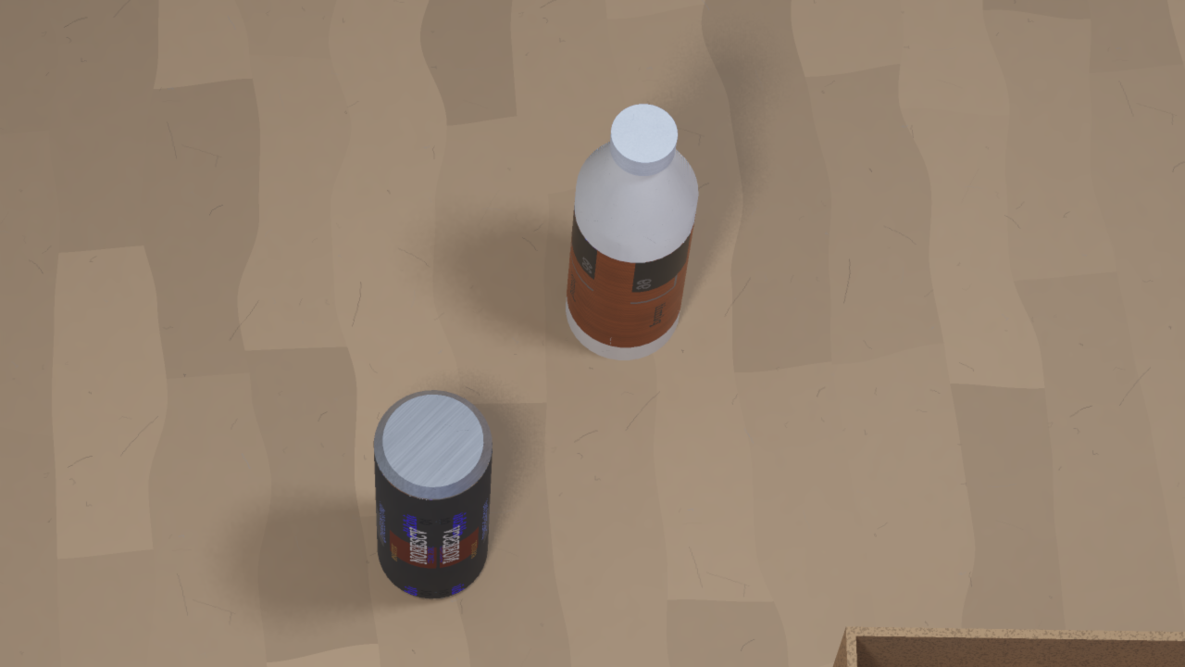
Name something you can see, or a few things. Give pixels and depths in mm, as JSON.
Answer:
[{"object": "bottle", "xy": [630, 237], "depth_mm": 1536}]

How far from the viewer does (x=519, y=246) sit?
1678 millimetres

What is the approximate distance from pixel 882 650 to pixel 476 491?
20.5 centimetres

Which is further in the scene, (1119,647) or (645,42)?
(645,42)

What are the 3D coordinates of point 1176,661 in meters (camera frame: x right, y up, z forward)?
(0.272, -0.153, 1.550)

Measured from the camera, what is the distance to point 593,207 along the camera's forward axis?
153.7 cm

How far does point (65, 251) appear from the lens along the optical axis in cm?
166.6

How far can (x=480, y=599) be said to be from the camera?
5.240 ft

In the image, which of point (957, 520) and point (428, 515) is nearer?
point (428, 515)

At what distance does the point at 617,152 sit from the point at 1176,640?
33.9cm

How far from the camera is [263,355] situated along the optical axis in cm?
164.7

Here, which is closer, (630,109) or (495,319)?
(630,109)

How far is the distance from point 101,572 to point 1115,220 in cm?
54.1

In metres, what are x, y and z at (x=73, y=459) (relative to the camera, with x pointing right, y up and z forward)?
(-0.252, -0.061, 1.618)

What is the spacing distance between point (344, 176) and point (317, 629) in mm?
244

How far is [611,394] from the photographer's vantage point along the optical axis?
1646mm

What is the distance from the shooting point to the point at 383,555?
5.168ft

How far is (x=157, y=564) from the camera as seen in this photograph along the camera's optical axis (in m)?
1.597
